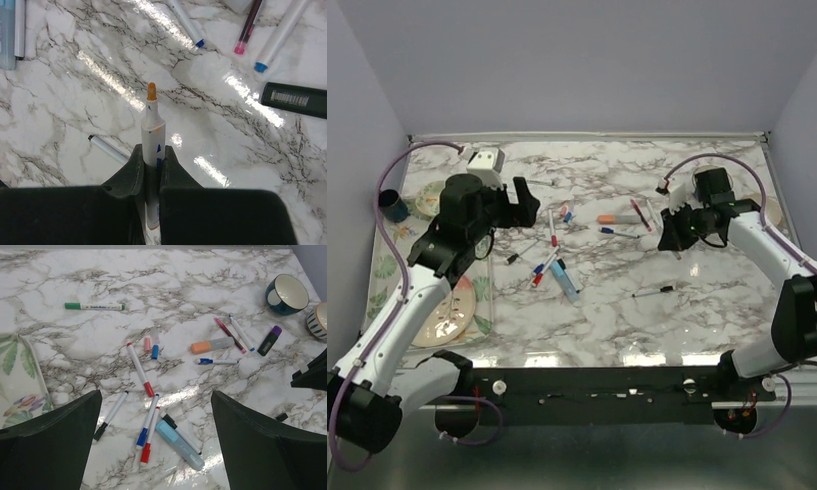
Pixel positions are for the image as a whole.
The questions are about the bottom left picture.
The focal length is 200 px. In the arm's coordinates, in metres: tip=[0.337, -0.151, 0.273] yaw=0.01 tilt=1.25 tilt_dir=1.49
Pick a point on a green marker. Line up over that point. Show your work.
Green marker: at (95, 306)
Going straight down, the gripper lands at: (125, 426)
Gap right in the image ≈ -0.084 m
Gap up in the image ≈ 0.244 m
Image right, in the arm's axes = (cos(yaw), sin(yaw)) = (cos(0.01), sin(0.01)) = (1.000, 0.010)
Image up, in the arm's axes = (-sin(yaw), cos(yaw)) = (-0.010, 1.000)
Move = gap right * image right + gap up * image up = -0.084 * (1.000, 0.010) + 0.244 * (-0.010, 1.000) = (-0.086, 0.243) m
New position = tip + move = (0.337, -0.151) + (-0.086, 0.243) = (0.251, 0.092) m
Length of the move = sqrt((-0.086)^2 + 0.243^2) = 0.258 m
Lined up before moving (within 0.02 m)? 0.258 >= 0.02, so no
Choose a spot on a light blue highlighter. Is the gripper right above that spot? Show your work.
Light blue highlighter: at (179, 445)
Going straight down, the gripper lands at: (125, 426)
Gap right in the image ≈ 0.102 m
Gap up in the image ≈ -0.033 m
Image right, in the arm's axes = (cos(yaw), sin(yaw)) = (cos(0.01), sin(0.01)) = (1.000, 0.010)
Image up, in the arm's axes = (-sin(yaw), cos(yaw)) = (-0.010, 1.000)
Move = gap right * image right + gap up * image up = 0.102 * (1.000, 0.010) + (-0.033) * (-0.010, 1.000) = (0.102, -0.032) m
New position = tip + move = (0.337, -0.151) + (0.102, -0.032) = (0.439, -0.183) m
Length of the move = sqrt(0.102^2 + (-0.032)^2) = 0.107 m
Lined up (within 0.02 m)? 0.107 >= 0.02, so no
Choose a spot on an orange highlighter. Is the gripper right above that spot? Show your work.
Orange highlighter: at (212, 345)
Going straight down, the gripper lands at: (125, 426)
Gap right in the image ≈ 0.185 m
Gap up in the image ≈ 0.186 m
Image right, in the arm's axes = (cos(yaw), sin(yaw)) = (cos(0.01), sin(0.01)) = (1.000, 0.010)
Image up, in the arm's axes = (-sin(yaw), cos(yaw)) = (-0.010, 1.000)
Move = gap right * image right + gap up * image up = 0.185 * (1.000, 0.010) + 0.186 * (-0.010, 1.000) = (0.183, 0.188) m
New position = tip + move = (0.337, -0.151) + (0.183, 0.188) = (0.520, 0.037) m
Length of the move = sqrt(0.183^2 + 0.188^2) = 0.262 m
Lined up (within 0.02 m)? 0.262 >= 0.02, so no
